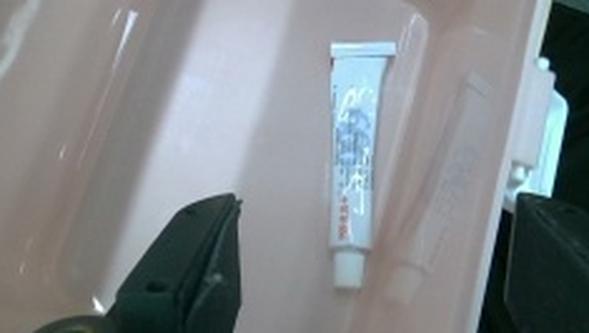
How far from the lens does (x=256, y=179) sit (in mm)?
278

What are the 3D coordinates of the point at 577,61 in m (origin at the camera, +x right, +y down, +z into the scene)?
(0.203, -0.075, 0.382)

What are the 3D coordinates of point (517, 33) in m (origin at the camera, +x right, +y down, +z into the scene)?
(0.075, -0.045, 0.182)

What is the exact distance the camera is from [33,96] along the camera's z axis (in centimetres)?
22.4

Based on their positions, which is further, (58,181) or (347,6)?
(347,6)

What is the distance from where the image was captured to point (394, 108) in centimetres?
29.4

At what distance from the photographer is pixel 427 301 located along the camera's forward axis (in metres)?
0.184

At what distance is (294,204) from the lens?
0.277 metres

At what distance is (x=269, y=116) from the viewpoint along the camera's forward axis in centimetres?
28.5

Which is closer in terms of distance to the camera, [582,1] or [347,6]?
[347,6]

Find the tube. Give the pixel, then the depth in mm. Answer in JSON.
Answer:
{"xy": [359, 156], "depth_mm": 275}

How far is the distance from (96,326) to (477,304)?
11.3cm

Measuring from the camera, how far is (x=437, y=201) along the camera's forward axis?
0.208 metres

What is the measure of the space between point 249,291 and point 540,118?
15.9 cm

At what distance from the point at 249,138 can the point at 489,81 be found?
130 millimetres

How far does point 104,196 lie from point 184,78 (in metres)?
0.071

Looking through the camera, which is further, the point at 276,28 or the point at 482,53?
the point at 276,28

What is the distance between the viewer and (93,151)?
10.62 inches
